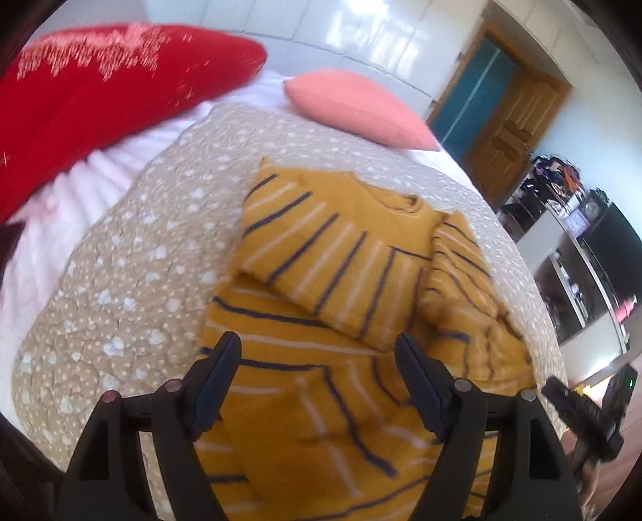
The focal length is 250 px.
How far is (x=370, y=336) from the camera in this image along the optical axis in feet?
0.665

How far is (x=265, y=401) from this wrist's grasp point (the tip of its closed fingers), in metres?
0.066

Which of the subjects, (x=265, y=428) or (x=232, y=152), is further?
(x=232, y=152)

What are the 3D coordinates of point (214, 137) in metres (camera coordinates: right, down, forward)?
(-0.172, -0.217, 0.341)

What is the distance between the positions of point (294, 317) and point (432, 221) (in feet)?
1.012

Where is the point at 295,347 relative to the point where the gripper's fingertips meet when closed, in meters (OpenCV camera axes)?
(-0.017, 0.024, 0.047)

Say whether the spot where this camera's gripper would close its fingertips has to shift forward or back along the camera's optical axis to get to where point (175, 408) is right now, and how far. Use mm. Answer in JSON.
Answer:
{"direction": "back", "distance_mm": 72}

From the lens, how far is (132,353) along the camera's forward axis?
0.132m

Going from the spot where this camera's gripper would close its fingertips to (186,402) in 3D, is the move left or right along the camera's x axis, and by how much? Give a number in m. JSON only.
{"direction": "left", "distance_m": 0.043}

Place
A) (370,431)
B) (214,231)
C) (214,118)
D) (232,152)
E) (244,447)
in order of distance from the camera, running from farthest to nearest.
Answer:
(214,118), (232,152), (214,231), (370,431), (244,447)

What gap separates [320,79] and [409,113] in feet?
0.801

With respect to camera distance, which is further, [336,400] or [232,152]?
[232,152]

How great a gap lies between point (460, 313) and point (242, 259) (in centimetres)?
19.9

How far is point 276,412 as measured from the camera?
0.467ft

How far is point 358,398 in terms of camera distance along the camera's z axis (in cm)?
16.0

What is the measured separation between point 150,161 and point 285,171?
0.198m

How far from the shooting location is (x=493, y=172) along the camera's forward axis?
2.142 metres

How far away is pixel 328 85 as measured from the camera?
0.459 meters

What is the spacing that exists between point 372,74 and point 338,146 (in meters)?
1.740

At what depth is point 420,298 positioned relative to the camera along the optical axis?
0.792 feet

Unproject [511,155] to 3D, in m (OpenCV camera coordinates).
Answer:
(2.121, -1.247, 1.874)

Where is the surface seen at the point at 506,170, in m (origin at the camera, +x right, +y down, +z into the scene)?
(2.050, -1.066, 1.950)

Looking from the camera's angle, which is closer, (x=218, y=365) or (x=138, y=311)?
(x=218, y=365)

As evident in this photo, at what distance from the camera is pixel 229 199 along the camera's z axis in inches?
10.62

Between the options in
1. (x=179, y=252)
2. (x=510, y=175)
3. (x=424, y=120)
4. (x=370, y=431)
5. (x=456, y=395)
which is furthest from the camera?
(x=424, y=120)

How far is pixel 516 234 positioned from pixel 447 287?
2.268 metres

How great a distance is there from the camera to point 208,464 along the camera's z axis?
10.6 cm
